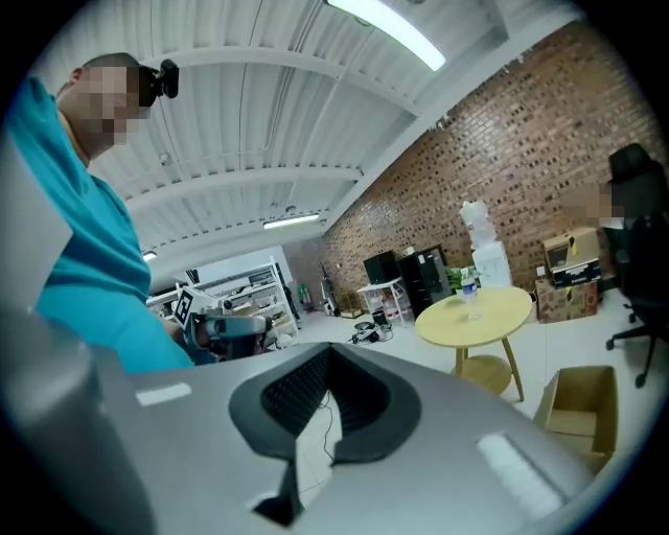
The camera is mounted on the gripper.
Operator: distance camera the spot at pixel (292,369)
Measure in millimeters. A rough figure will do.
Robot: 67
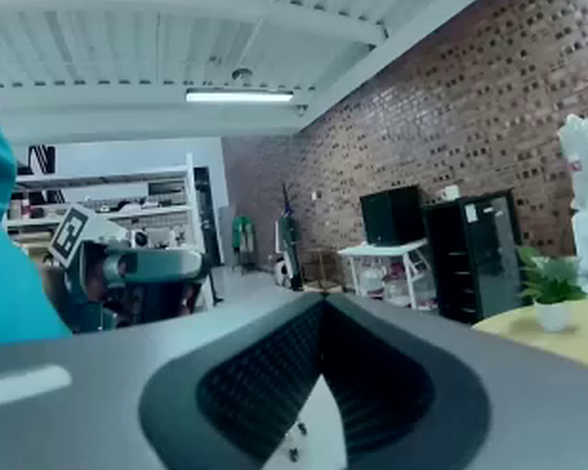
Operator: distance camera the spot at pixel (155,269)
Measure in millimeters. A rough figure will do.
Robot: 257
